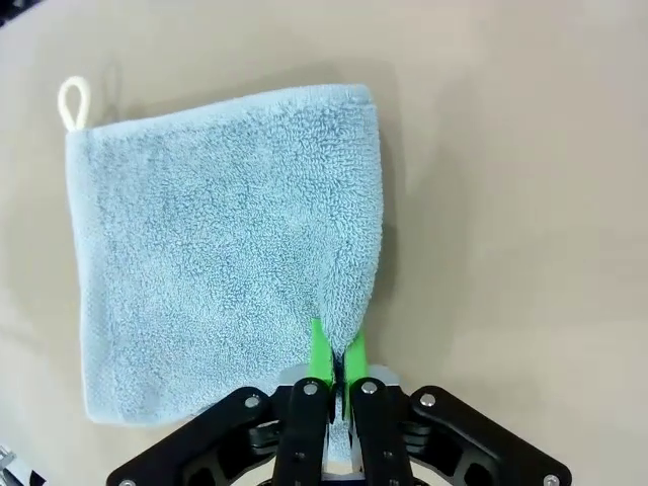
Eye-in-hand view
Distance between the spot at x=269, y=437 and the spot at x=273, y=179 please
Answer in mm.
89 mm
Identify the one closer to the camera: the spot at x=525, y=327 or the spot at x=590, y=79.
The spot at x=590, y=79
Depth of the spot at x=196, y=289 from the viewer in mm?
156 mm
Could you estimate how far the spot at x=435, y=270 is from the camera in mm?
157 mm
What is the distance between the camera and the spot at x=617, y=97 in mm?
116 mm
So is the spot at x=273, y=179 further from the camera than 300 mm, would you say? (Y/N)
N
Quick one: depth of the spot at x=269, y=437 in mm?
96 mm
